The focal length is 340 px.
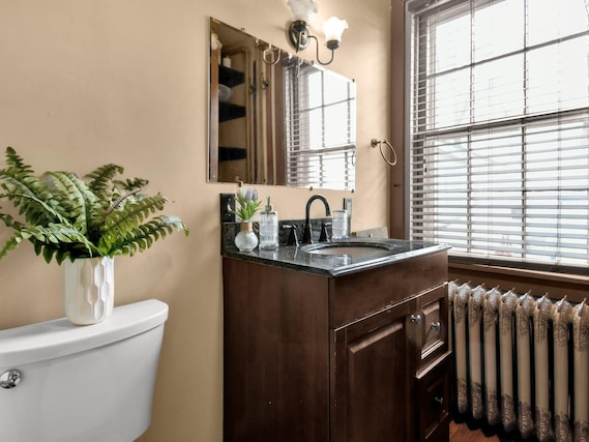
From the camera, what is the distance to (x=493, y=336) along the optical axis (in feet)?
5.19

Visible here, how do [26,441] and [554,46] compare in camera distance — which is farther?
[554,46]

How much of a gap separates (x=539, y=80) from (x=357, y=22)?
0.98m

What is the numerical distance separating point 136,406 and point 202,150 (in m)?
0.83

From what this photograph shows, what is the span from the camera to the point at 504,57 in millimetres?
1747

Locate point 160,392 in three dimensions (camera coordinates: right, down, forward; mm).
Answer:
(-449, 579, 1147)

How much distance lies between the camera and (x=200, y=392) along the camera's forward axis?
1.24 m

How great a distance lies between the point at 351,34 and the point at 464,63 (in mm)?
656

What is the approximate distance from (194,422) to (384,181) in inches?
63.6

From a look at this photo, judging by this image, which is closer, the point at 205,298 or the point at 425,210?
the point at 205,298

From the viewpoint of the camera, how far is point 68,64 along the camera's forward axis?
3.14 ft

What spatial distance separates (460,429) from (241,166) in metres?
1.67

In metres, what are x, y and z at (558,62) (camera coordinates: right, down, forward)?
(1.25, -0.75, 1.59)

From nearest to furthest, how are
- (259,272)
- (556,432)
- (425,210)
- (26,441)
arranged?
(26,441), (259,272), (556,432), (425,210)

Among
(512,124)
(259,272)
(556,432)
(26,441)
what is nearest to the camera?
(26,441)

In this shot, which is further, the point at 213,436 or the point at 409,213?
the point at 409,213

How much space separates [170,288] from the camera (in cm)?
116

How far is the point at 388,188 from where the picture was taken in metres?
2.16

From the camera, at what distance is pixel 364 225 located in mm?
1973

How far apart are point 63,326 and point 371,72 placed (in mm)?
1917

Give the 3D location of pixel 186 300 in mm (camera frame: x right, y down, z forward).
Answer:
(-382, 283, 1208)

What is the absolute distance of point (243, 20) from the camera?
1360mm

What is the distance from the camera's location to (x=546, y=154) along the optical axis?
64.3 inches
